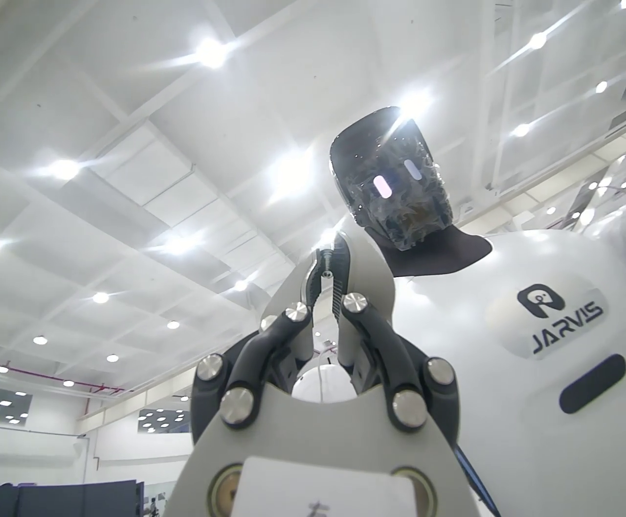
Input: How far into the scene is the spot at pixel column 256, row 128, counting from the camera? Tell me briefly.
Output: The distance between the lens and the spot at pixel column 256, row 128 is 310.3 cm.
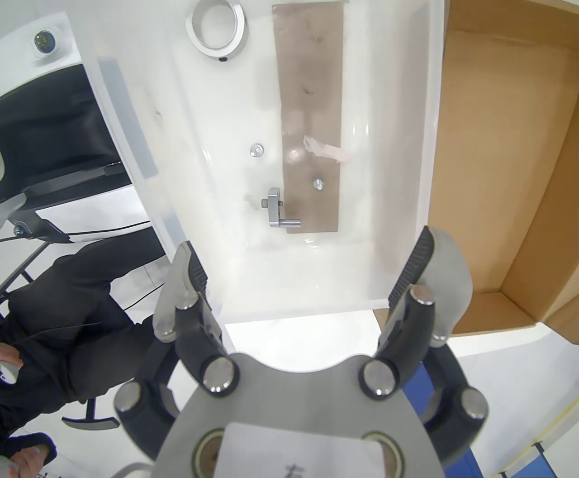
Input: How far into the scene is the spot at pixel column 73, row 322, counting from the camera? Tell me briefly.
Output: The distance between the lens and the spot at pixel column 73, row 322 is 59.8 cm.
